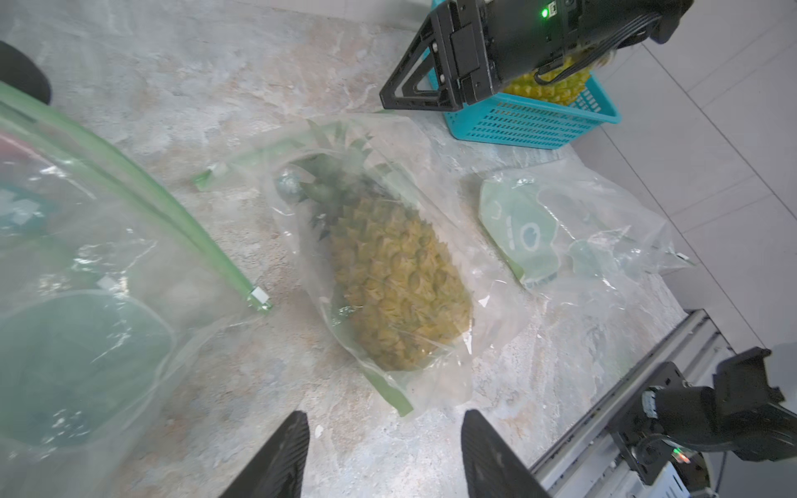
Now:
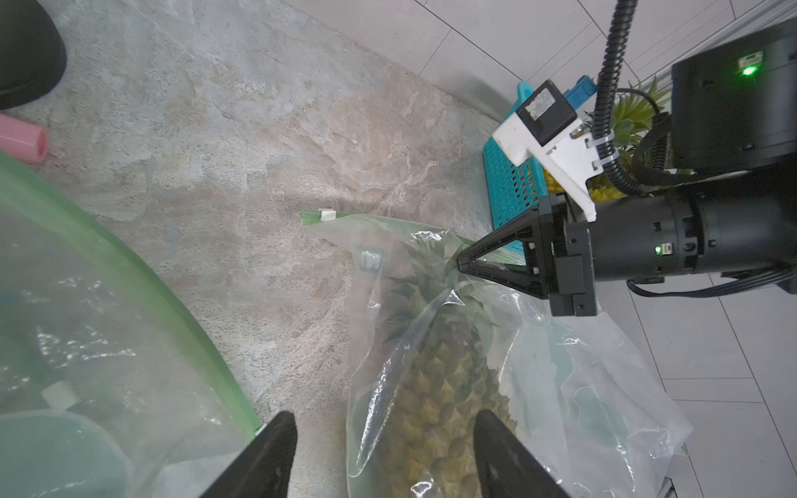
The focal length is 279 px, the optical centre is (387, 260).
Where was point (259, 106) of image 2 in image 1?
[200, 81]
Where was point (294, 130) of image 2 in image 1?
[234, 90]
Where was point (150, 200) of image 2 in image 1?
[136, 164]
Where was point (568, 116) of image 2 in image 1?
out of view
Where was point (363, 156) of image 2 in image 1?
[302, 96]
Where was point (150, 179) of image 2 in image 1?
[132, 151]
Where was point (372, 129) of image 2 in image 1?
[305, 73]
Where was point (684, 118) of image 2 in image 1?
moved
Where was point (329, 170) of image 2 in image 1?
[273, 114]
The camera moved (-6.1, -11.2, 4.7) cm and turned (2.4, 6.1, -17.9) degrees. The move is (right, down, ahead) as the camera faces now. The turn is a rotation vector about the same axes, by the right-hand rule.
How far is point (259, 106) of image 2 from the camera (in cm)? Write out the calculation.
In image 1: (200, 81)
Lens distortion: small, but non-square pixels can throw off triangulation
Depth by eye ≈ 28.0 cm
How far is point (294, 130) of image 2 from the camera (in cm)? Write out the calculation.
In image 1: (234, 90)
Lens distortion: small, but non-square pixels can throw off triangulation
Depth by eye ≈ 29.5 cm
